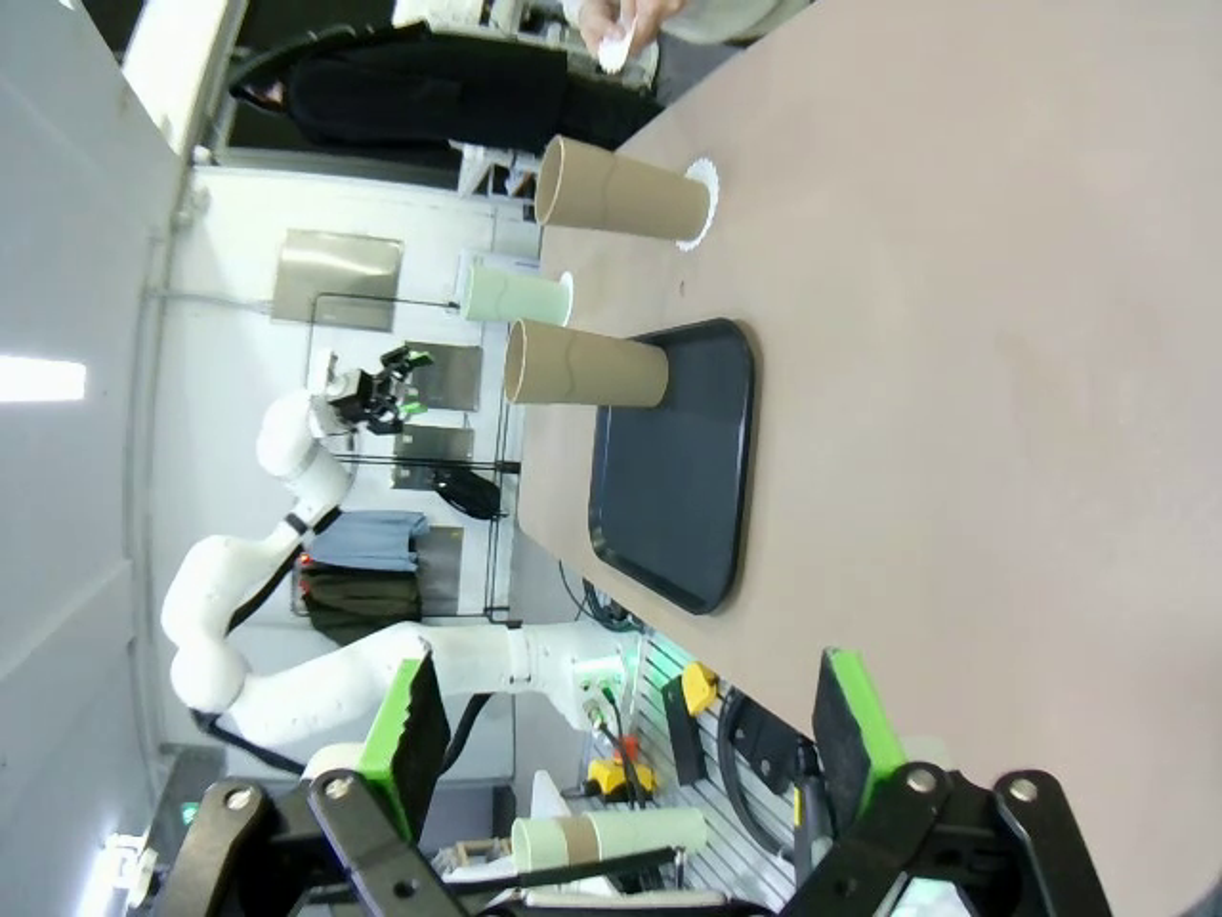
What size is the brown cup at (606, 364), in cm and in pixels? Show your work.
Actual size ~ 16.7 cm
Edge pixels: (507, 361), (667, 367)
Size in pixels = sqrt((667 - 507)**2 + (367 - 361)**2) = 160 px
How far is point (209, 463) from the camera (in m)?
3.830
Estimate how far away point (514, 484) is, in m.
4.532
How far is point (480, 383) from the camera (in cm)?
443.2
